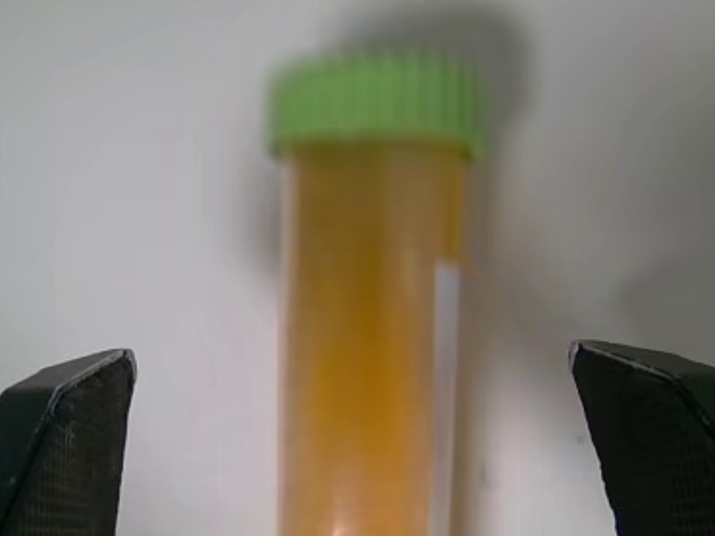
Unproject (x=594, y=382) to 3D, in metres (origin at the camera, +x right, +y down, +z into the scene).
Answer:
(0.031, 0.015, 0.102)

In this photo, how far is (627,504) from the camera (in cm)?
9.1

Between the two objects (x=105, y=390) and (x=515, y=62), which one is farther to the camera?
(x=515, y=62)

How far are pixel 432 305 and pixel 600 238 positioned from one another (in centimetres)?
3.4

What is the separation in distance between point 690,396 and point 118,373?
0.219ft

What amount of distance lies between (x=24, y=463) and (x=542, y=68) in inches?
4.33

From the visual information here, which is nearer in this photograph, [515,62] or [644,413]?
[644,413]

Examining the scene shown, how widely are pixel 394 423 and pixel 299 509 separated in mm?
21

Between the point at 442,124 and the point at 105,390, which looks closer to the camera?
the point at 105,390

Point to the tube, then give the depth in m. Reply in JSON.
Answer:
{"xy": [369, 423], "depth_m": 0.119}

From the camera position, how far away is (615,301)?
133mm

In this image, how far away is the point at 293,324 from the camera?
12.4 centimetres

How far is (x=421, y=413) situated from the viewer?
12.1 cm

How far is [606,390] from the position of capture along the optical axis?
0.10 metres

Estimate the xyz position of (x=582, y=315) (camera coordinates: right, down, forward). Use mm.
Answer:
(39, 8, 134)

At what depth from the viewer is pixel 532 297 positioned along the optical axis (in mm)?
136

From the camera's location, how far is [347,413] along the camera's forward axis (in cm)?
11.9

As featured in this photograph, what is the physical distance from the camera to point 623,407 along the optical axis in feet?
0.30
